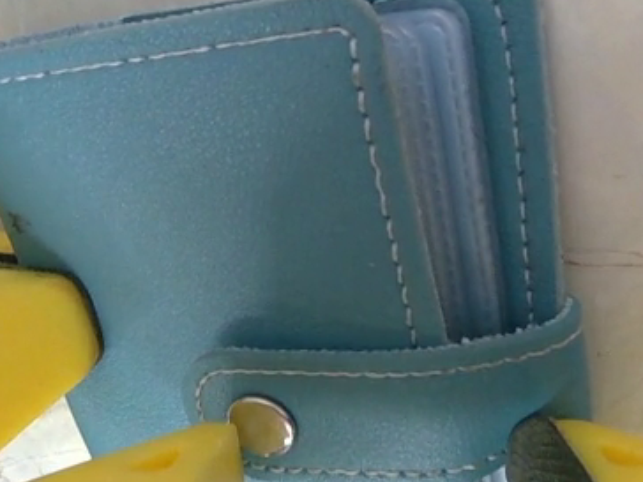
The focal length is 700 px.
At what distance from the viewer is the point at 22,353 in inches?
3.93

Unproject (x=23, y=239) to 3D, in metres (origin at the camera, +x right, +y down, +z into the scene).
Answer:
(-0.043, 0.000, 0.105)

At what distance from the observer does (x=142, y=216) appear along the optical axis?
0.302ft

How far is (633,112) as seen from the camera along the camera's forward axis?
0.240ft

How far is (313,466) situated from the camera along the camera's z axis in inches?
3.71

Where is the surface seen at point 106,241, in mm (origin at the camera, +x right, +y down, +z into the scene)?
(-29, 0, 97)

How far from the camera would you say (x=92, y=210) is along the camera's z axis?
9.5 centimetres

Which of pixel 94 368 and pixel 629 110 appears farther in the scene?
pixel 94 368

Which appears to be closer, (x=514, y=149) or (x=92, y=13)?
(x=514, y=149)

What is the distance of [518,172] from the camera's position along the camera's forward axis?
0.078 meters

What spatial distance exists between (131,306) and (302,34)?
0.165 feet

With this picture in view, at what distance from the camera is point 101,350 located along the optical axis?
11.0cm

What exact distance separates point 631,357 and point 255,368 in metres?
0.048

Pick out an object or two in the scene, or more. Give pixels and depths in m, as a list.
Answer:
- metal snap [264,428]: 0.093 m

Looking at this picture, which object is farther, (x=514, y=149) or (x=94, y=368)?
(x=94, y=368)

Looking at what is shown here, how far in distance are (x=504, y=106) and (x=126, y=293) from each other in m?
0.059

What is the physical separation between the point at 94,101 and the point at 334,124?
0.032 meters

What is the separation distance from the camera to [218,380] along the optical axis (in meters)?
0.094
